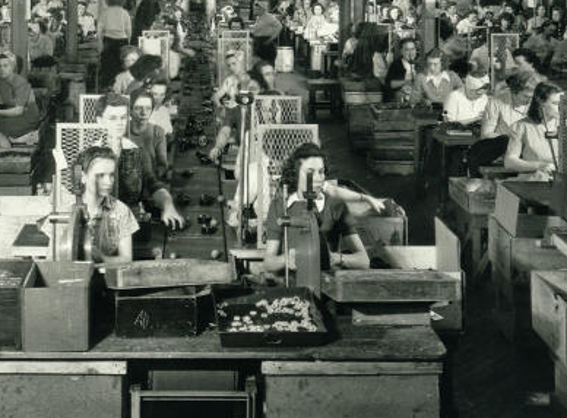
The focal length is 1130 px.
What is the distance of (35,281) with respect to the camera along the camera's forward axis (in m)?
4.07

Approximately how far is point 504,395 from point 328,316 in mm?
1573

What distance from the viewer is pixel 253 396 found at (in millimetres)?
3891

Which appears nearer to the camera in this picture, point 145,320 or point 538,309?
point 145,320

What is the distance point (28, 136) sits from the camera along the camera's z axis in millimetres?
9084

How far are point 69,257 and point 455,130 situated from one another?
557 cm

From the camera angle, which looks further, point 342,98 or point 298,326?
point 342,98

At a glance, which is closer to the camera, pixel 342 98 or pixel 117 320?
pixel 117 320

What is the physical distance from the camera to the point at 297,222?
4412mm

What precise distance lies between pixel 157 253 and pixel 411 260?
1159 millimetres

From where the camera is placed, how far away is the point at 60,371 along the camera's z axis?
3864 mm

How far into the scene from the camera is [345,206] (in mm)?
5442

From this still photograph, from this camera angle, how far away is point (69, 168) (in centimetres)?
652

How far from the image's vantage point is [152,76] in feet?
30.6

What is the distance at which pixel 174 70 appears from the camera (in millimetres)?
13490

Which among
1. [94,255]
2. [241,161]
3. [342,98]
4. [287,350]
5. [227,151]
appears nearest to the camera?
[287,350]

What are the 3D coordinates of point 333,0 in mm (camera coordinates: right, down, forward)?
(927, -3809, 20583)

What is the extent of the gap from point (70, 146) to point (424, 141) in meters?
4.14

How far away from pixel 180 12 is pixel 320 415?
18.4 m

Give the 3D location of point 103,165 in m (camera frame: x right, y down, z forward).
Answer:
(-0.79, -0.19, 4.90)

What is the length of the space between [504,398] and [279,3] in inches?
734

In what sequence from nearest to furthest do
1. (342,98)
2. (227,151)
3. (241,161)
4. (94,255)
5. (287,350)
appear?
(287,350)
(94,255)
(241,161)
(227,151)
(342,98)

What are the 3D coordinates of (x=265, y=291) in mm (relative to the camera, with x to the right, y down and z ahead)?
(-71, 311, 4320)
